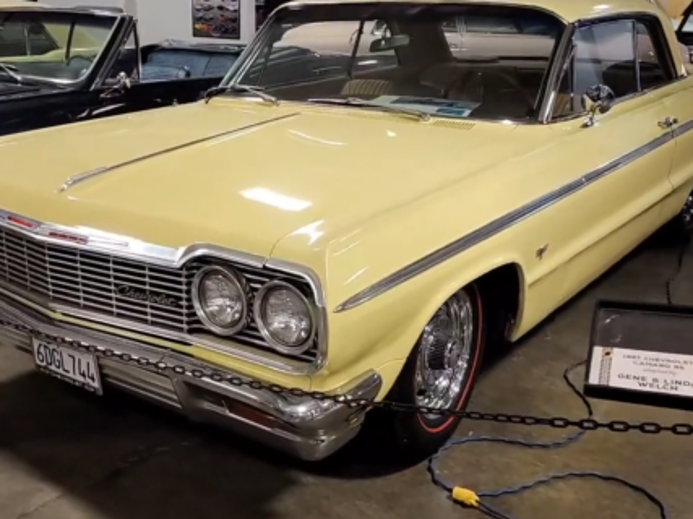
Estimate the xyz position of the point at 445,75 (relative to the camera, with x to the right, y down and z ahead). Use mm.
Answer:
(417, -785, 3828)

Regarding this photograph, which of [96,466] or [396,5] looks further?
[396,5]

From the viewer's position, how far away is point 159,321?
2465 mm

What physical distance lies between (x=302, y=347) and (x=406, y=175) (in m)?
0.78

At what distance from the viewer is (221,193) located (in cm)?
259

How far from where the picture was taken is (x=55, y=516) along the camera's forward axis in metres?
2.71

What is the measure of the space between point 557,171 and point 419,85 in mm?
820

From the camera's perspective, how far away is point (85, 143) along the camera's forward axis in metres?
3.23

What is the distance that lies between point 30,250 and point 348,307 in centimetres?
108

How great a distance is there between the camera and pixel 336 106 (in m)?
3.76

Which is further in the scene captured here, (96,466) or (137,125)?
(137,125)

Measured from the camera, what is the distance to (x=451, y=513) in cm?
284

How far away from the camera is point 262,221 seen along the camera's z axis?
7.81 ft

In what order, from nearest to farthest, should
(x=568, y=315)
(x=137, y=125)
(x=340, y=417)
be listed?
(x=340, y=417) < (x=137, y=125) < (x=568, y=315)

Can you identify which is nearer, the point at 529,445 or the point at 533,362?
the point at 529,445

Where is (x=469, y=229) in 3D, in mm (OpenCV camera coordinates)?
(365, -91, 2706)

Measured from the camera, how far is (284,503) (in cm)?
285

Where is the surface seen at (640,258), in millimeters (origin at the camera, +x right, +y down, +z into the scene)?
(1714, -7, 5431)

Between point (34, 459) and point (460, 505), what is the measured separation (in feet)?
4.76

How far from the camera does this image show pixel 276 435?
2.32m

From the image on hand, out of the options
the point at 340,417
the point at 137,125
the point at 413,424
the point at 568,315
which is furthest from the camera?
the point at 568,315

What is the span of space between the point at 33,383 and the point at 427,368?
5.55 feet

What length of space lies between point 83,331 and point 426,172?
1.18m
